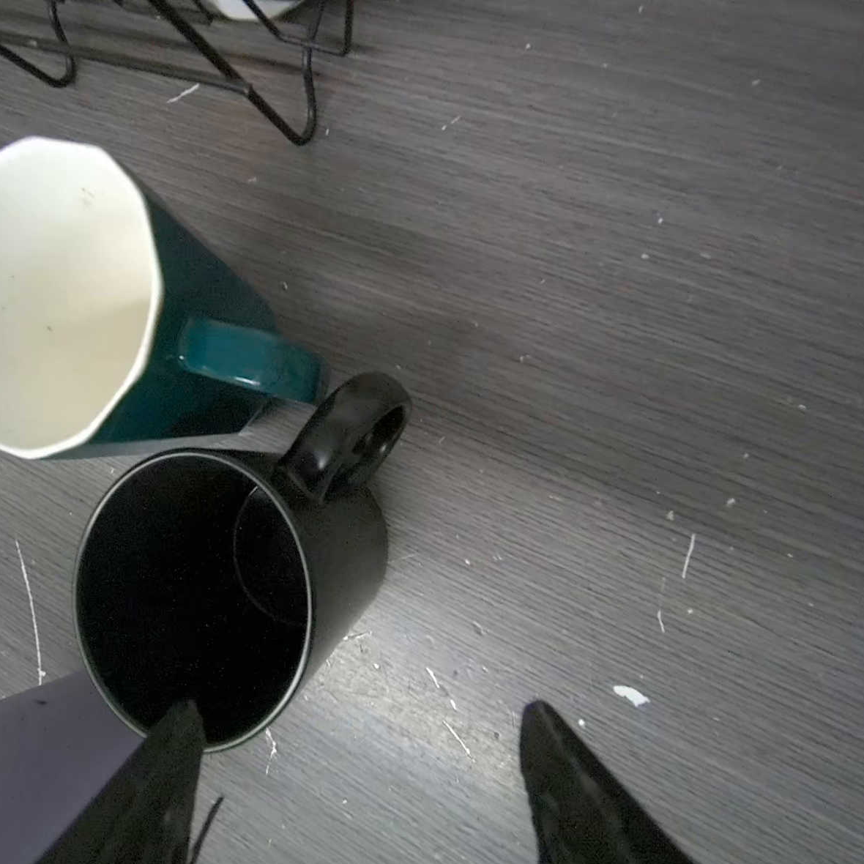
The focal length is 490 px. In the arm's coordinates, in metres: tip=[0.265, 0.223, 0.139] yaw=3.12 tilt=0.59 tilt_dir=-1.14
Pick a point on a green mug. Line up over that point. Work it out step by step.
Green mug: pixel (45, 300)
Spot straight below the gripper: (453, 585)
Error right in the picture ≈ -0.131 m
Error up in the picture ≈ 0.101 m
Picture right, in the arm's axes = (cos(yaw), sin(yaw)) = (cos(3.12), sin(3.12)) = (-1.000, 0.022)
Picture up, in the arm's axes = (-sin(yaw), cos(yaw)) = (-0.022, -1.000)
Move = error right · picture right + error up · picture up = -0.131 · (-1.000, 0.022) + 0.101 · (-0.022, -1.000) = (0.129, -0.104) m
New position = tip + move = (0.265, 0.223) + (0.129, -0.104) = (0.394, 0.119) m
Distance to move = √(0.129² + (-0.104)²) = 0.166 m
Already lined up (within 0.02 m)? 0.166 ≥ 0.02, so no
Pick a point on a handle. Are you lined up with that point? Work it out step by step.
Handle: pixel (250, 358)
Spot straight below the gripper: (453, 585)
Error right in the picture ≈ -0.043 m
Error up in the picture ≈ 0.074 m
Picture right, in the arm's axes = (cos(yaw), sin(yaw)) = (cos(3.12), sin(3.12)) = (-1.000, 0.022)
Picture up, in the arm's axes = (-sin(yaw), cos(yaw)) = (-0.022, -1.000)
Move = error right · picture right + error up · picture up = -0.043 · (-1.000, 0.022) + 0.074 · (-0.022, -1.000) = (0.041, -0.075) m
New position = tip + move = (0.265, 0.223) + (0.041, -0.075) = (0.306, 0.148) m
Distance to move = √(0.041² + (-0.075)²) = 0.085 m
Lined up (within 0.02 m)? 0.085 ≥ 0.02, so no
